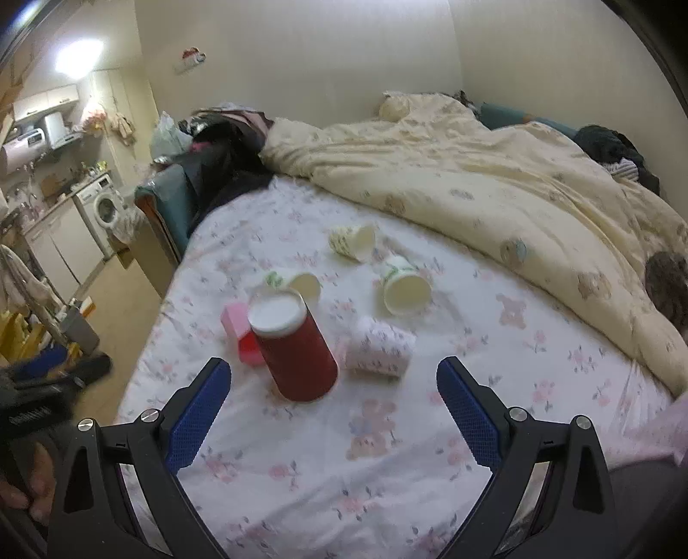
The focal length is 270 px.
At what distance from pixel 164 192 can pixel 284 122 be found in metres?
0.868

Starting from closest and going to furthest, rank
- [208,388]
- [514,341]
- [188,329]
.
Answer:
[208,388]
[514,341]
[188,329]

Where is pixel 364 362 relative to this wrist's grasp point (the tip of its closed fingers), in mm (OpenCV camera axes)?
(34, 50, 161)

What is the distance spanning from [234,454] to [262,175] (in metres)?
1.041

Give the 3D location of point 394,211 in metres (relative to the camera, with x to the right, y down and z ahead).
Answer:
(0.137, -0.168, 0.568)

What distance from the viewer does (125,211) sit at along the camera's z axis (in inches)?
30.07

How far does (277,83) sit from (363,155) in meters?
1.030

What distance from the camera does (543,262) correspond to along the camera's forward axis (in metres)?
0.318

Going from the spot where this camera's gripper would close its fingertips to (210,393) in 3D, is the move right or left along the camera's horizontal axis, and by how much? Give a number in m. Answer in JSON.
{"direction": "left", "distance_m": 0.051}

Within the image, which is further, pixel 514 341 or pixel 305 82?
pixel 305 82

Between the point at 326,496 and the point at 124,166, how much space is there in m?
3.427

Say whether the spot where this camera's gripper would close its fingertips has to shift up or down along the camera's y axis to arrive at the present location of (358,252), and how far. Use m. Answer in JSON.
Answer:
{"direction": "up", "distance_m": 0.099}

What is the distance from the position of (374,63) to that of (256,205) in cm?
126.8

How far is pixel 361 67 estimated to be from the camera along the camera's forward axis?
1185mm

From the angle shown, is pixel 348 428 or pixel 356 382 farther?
pixel 356 382

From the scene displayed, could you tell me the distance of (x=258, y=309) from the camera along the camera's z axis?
0.855ft

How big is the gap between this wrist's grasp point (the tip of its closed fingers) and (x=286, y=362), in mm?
143

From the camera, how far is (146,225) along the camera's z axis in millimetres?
742

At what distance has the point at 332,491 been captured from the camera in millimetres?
203

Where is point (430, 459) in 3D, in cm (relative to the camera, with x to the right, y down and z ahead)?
(9.9, 17.8, 21.6)

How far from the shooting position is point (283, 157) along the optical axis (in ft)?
3.059

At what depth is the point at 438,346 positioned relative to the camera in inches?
12.94

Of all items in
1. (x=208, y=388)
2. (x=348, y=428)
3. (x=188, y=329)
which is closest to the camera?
(x=208, y=388)

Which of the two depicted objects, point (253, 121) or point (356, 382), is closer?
point (356, 382)

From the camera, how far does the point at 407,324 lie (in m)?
0.372

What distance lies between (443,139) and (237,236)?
909mm

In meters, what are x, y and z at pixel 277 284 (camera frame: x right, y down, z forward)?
(-0.085, -0.003, 0.395)
